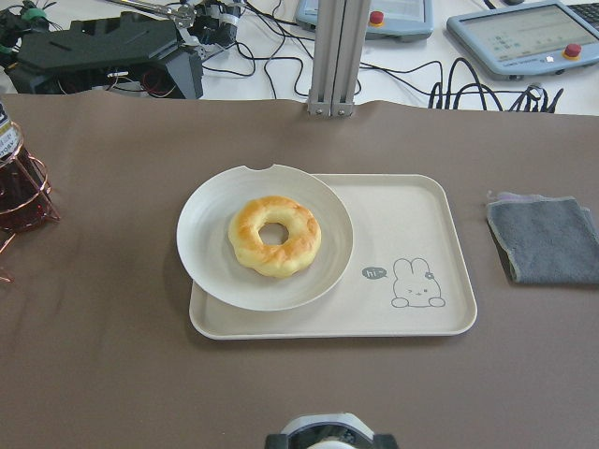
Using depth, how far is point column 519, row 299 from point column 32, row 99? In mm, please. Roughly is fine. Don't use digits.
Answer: seven hundred thirty-one millimetres
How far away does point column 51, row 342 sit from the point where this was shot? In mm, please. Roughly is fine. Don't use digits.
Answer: four hundred forty-six millimetres
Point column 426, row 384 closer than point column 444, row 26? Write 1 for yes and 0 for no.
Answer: 1
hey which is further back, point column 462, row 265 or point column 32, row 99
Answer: point column 32, row 99
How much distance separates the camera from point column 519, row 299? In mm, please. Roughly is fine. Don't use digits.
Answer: four hundred eighty-eight millimetres
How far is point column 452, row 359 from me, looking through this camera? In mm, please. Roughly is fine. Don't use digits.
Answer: four hundred forty-seven millimetres
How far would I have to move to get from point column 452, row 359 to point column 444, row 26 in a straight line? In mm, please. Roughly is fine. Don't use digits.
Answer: eight hundred twenty-two millimetres
